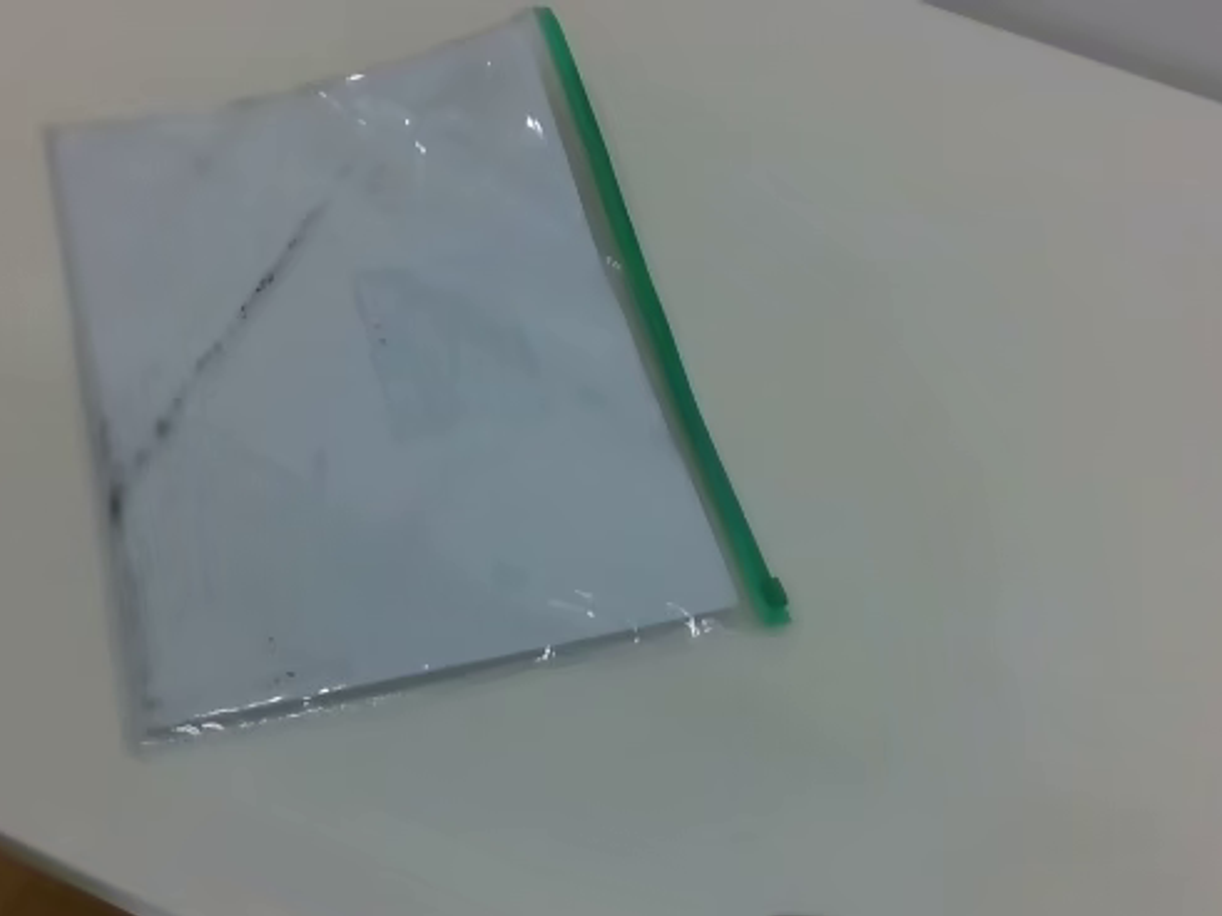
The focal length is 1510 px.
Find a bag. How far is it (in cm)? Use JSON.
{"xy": [374, 401], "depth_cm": 60.2}
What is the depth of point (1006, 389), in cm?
62.1
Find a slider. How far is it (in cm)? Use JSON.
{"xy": [767, 601], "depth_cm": 56.0}
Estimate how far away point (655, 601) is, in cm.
55.8
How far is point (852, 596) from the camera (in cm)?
56.4
